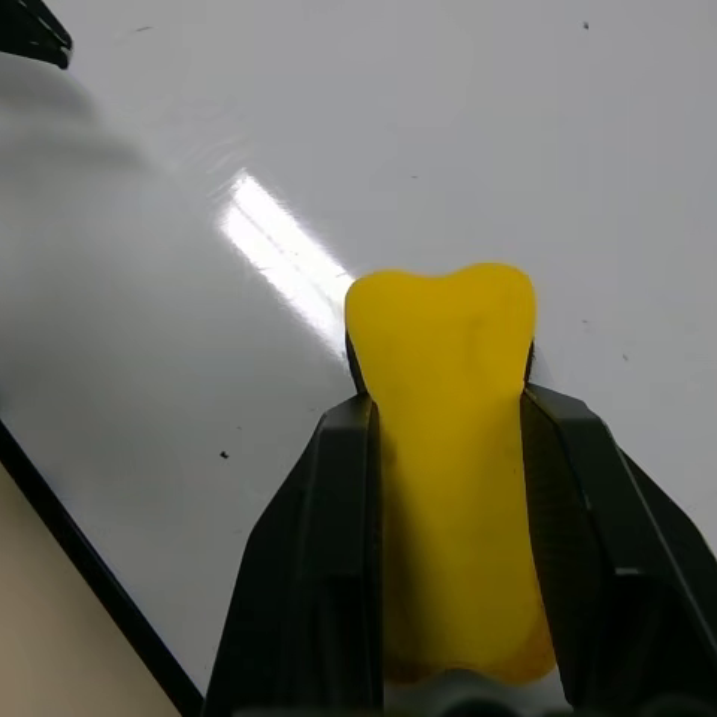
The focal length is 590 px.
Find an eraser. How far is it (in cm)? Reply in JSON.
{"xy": [445, 433], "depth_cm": 9.6}
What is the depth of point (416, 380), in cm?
10.0
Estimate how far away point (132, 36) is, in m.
0.152
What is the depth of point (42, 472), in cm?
12.4
